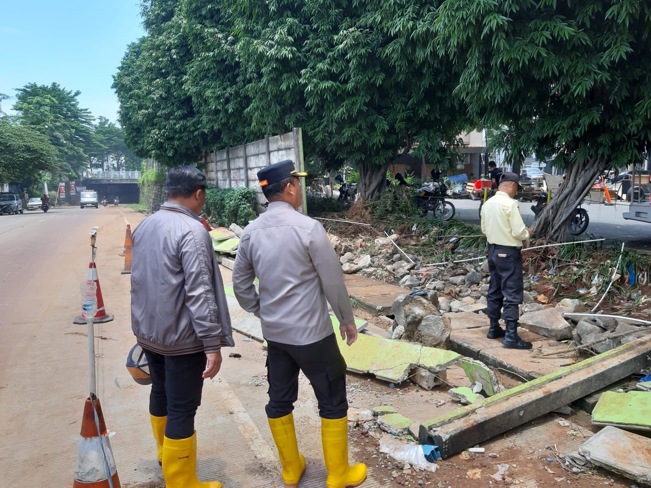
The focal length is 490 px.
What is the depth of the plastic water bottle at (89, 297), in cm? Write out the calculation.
Edge pixels: (89, 280), (89, 319)
True size ≈ 24.4 cm
Size in pixels = 319 − 280 = 39 px
Distance = focal length × true size / size in pixels = 490 × 24.4 / 39 = 306.6 cm
